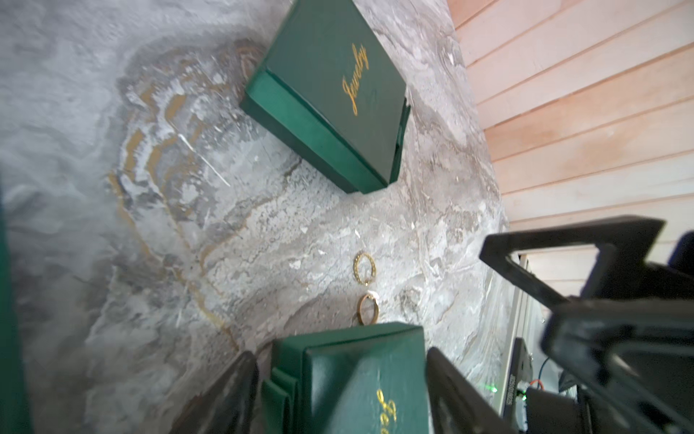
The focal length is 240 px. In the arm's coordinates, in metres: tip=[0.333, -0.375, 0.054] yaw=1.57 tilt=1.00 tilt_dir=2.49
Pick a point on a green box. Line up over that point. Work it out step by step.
Green box: pixel (349, 379)
Where the gripper would land: (340, 359)
Gap right in the image ≈ 0.003 m
Gap up in the image ≈ -0.008 m
Image right, in the arm's axes = (cos(yaw), sin(yaw)) = (cos(1.57), sin(1.57)) = (0.001, 1.000)
Image up, in the arm's axes = (-sin(yaw), cos(yaw)) = (-1.000, 0.001)
Move = gap right · image right + gap up · image up = 0.003 · (0.001, 1.000) + (-0.008) · (-1.000, 0.001) = (0.008, 0.003) m
Target = tip + move = (0.333, -0.375) + (0.008, 0.003) = (0.341, -0.372) m
Length of the move = √(0.008² + 0.003²) = 0.009 m
Lined up before the move (within 0.02 m)? 0.009 < 0.02, so yes
